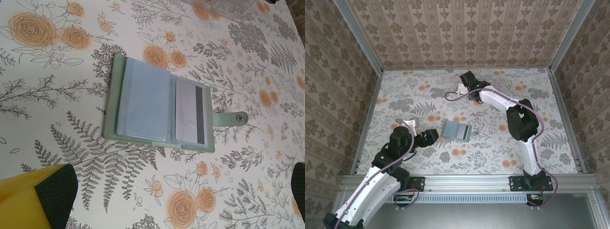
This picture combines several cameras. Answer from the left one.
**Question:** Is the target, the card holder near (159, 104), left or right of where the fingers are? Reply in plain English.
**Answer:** Measured against the claw, the card holder near (159, 104) lies left.

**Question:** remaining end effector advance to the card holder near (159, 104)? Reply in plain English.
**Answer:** The remaining forward travel before the fingers are even with the card holder near (159, 104) is 0.172 m.

